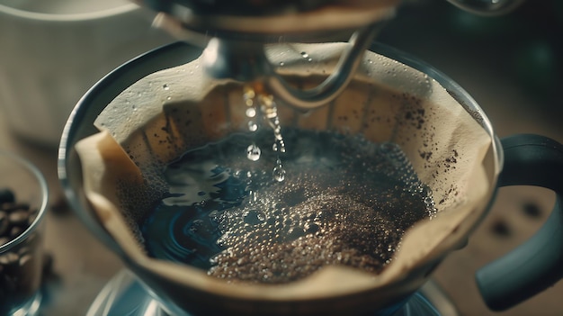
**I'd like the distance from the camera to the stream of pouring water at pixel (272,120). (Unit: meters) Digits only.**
0.268

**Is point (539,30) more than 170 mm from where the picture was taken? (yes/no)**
Yes

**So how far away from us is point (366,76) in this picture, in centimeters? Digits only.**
25.7

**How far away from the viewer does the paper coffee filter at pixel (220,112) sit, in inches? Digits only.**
10.4

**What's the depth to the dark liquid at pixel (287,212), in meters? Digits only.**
0.248

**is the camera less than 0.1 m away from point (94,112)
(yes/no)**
No

